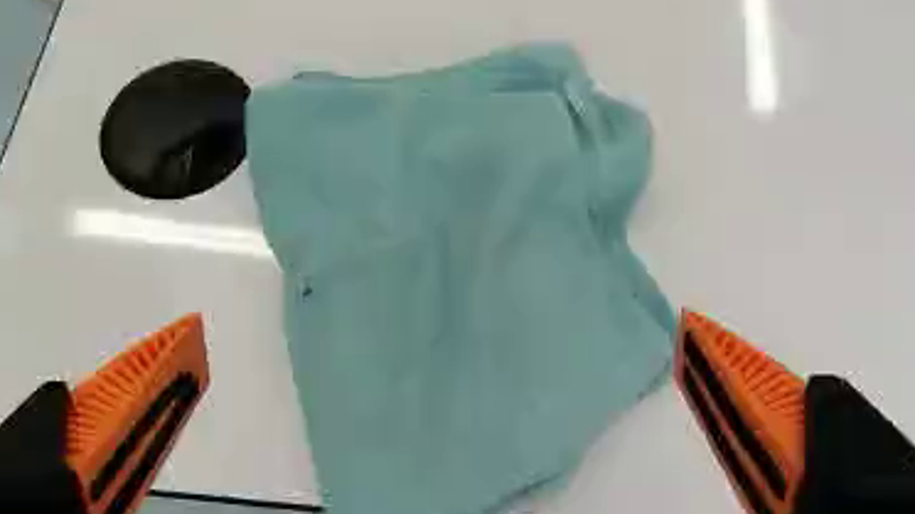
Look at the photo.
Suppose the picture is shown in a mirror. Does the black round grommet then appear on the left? No.
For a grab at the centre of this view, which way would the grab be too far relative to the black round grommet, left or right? Right.
